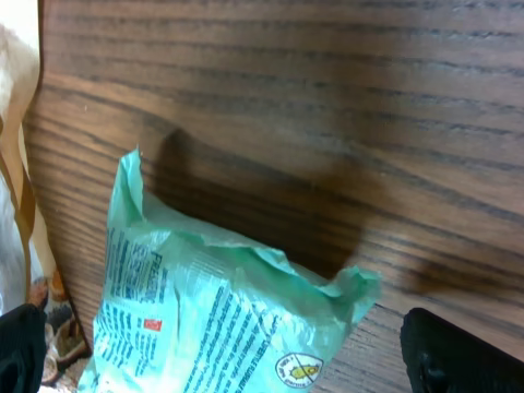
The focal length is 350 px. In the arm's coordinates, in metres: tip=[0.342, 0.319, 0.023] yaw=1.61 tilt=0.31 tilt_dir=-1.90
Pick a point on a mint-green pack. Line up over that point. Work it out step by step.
Mint-green pack: at (222, 321)
Going straight down, the gripper lands at: (232, 324)
Error right in the picture ≈ -0.002 m
Error up in the picture ≈ 0.002 m
Picture right, in the arm's axes = (cos(yaw), sin(yaw)) = (cos(1.61), sin(1.61)) = (-0.039, 0.999)
Picture up, in the arm's axes = (-sin(yaw), cos(yaw)) = (-0.999, -0.039)
Move = error right × picture right + error up × picture up = -0.002 × (-0.039, 0.999) + 0.002 × (-0.999, -0.039) = (-0.002, -0.002) m
Goal = tip + move = (0.342, 0.319) + (-0.002, -0.002) = (0.340, 0.317) m
Length of the move = √((-0.002)² + (-0.002)²) = 0.003 m
Lined up before moving (within 0.02 m)? 0.003 < 0.02, so yes
